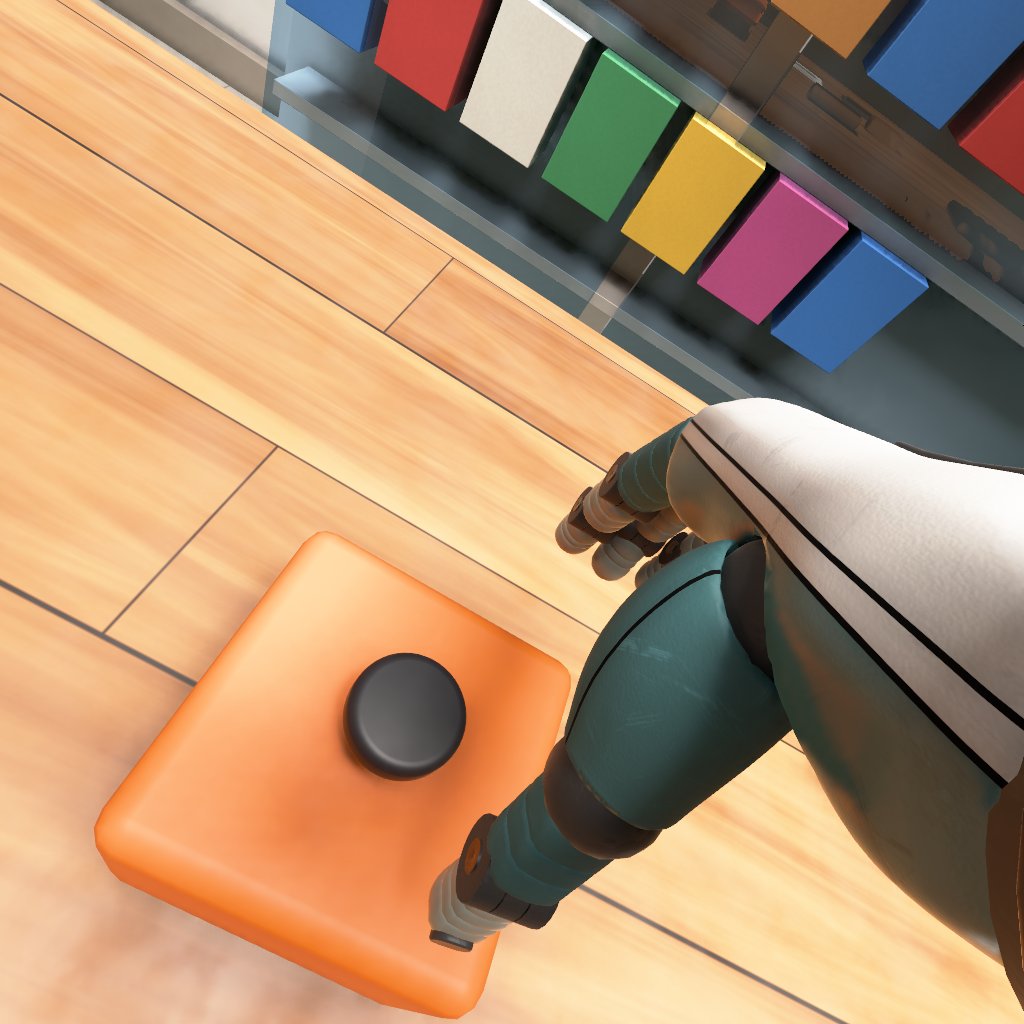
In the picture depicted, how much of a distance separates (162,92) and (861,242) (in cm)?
106.4

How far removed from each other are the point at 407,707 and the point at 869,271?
4.015 ft

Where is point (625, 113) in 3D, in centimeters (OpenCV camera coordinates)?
(19.3, -67.9, 104.9)

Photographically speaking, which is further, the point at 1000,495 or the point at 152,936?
the point at 152,936

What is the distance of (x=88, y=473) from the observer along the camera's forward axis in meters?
0.31

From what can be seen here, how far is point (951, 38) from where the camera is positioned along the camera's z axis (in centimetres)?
86.5

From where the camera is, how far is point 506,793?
0.737 ft

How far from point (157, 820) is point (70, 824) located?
3.80 inches

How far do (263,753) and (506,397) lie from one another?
340 mm

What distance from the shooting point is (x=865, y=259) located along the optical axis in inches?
42.74

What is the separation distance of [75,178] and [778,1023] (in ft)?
2.15

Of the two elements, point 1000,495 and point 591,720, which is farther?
point 591,720

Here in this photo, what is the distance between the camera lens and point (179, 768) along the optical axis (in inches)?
7.34

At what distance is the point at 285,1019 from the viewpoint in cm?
23.4

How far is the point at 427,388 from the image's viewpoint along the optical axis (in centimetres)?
45.1

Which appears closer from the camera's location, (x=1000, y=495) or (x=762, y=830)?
(x=1000, y=495)

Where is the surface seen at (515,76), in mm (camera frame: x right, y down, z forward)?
(6, -752, 1063)

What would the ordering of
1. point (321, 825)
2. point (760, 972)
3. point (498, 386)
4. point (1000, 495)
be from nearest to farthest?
point (1000, 495), point (321, 825), point (760, 972), point (498, 386)

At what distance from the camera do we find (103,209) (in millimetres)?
411

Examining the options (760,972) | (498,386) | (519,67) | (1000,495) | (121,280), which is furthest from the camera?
(519,67)

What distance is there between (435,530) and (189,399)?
0.534 ft

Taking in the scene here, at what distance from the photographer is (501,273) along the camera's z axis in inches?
22.68

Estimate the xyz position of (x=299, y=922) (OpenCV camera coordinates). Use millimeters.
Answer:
(-62, 120, 180)
